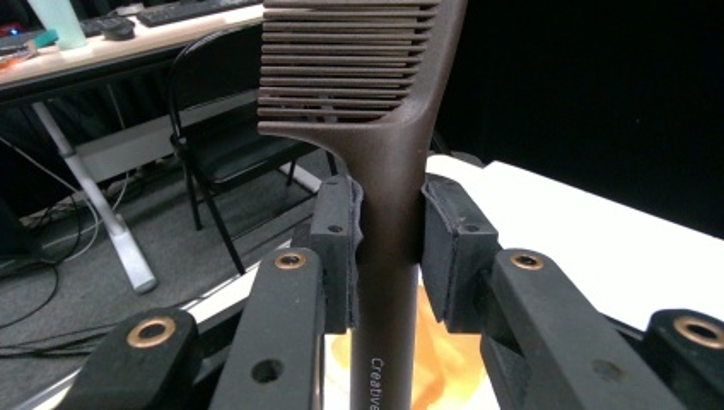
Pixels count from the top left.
Question: Of the point at (2, 299) and the point at (436, 210), is the latter farther from the camera? Format: JSON
Answer: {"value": false}

Question: Verify: the point at (53, 241) has smaller depth from the camera than the brown comb located at (376, 128). Format: JSON
Answer: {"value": false}

Question: The point at (69, 19) — depth? [cm] Format: JSON
Answer: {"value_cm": 89.6}

Question: camera to the point at (132, 294) distance pls
[cm] Format: JSON
Answer: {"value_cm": 123.5}

Question: Check whether the point at (646, 340) lies at a greater depth than the point at (388, 310). Format: JSON
Answer: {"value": false}

